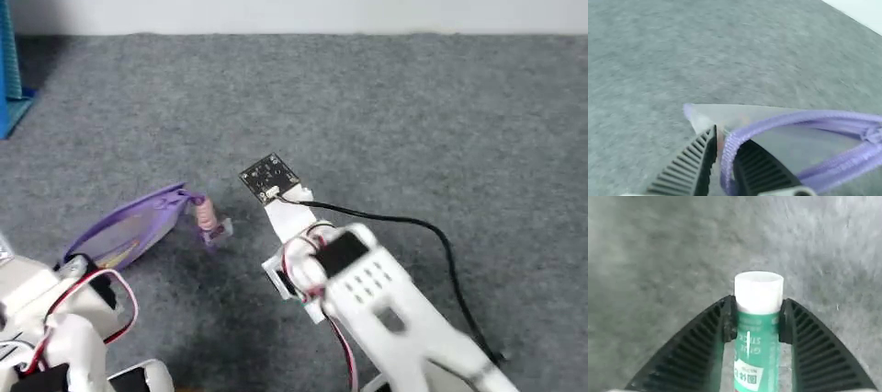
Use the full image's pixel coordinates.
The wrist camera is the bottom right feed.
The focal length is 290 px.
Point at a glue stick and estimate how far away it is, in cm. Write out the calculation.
Position in the image: (757, 291)
Edges: (736, 342), (778, 343)
Size in pixels = √((778 - 736)² + (343 - 342)²) = 42 px
Physical size ≈ 1.8 cm
Depth = focal length · physical size / size in pixels = 290 · 1.8 / 42 = 12.4 cm
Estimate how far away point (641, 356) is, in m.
0.19
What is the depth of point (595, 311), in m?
0.19
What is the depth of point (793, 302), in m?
0.13
